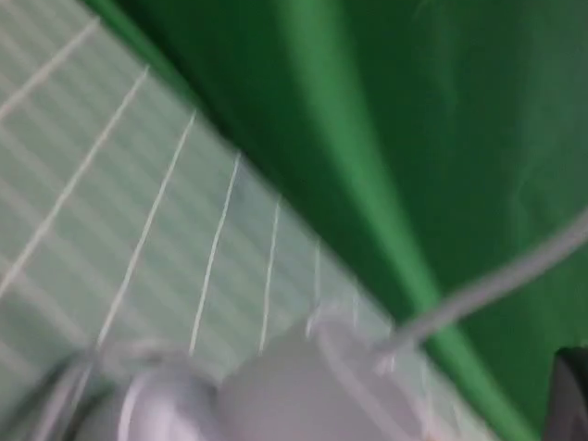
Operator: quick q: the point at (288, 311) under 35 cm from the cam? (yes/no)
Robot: no
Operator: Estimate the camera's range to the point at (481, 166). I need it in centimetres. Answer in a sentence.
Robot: The range from the camera to the point at (481, 166) is 67.7 cm.
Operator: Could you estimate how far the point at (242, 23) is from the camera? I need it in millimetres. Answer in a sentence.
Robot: The depth of the point at (242, 23) is 626 mm.
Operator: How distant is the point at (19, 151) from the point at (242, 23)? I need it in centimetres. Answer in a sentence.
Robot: The point at (242, 23) and the point at (19, 151) are 26.0 cm apart.
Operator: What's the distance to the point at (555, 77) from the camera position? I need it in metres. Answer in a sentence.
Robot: The point at (555, 77) has a depth from the camera of 0.637 m.
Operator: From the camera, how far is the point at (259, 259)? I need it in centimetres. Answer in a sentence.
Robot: The point at (259, 259) has a depth from the camera of 57.5 cm.
